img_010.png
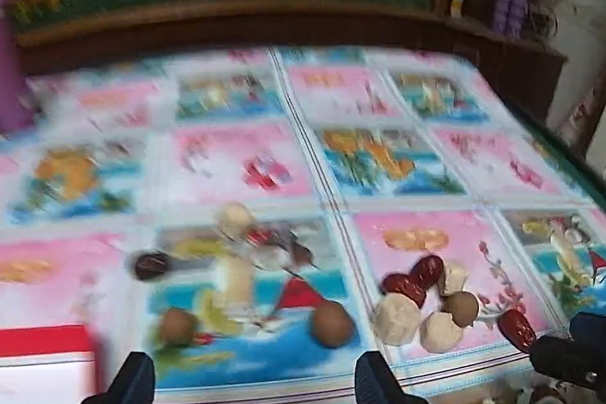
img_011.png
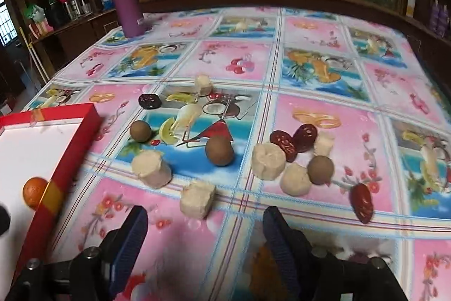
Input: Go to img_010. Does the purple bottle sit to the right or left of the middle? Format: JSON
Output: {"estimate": "right"}
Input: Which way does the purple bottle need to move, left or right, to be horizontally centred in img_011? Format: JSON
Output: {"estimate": "right"}
